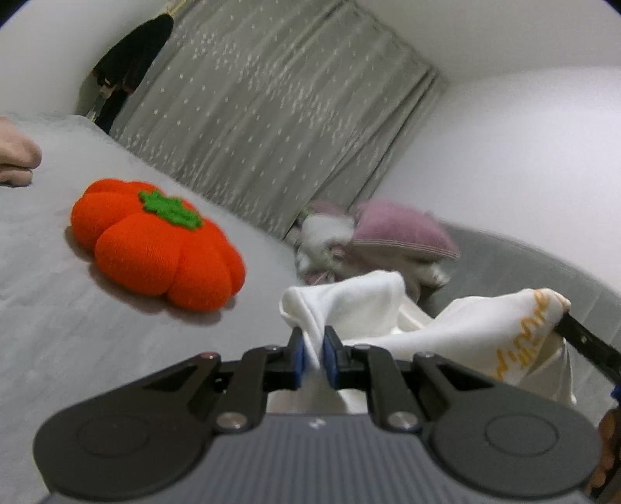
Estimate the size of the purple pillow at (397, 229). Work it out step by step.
Actual span ≈ 38.6 cm
Edges: (356, 220), (452, 241)
Span in pixels = √((452 - 356)² + (241 - 220)²) = 98 px
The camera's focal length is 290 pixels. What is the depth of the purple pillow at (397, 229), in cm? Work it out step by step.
Depth = focal length · actual span / span in pixels = 290 · 38.6 / 98 = 114.2 cm
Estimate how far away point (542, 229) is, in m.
1.036
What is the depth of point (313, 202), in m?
2.504
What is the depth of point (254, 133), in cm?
217.7
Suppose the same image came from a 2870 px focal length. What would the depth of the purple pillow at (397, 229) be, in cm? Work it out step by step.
Depth = focal length · actual span / span in pixels = 2870 · 38.6 / 98 = 1130.4 cm
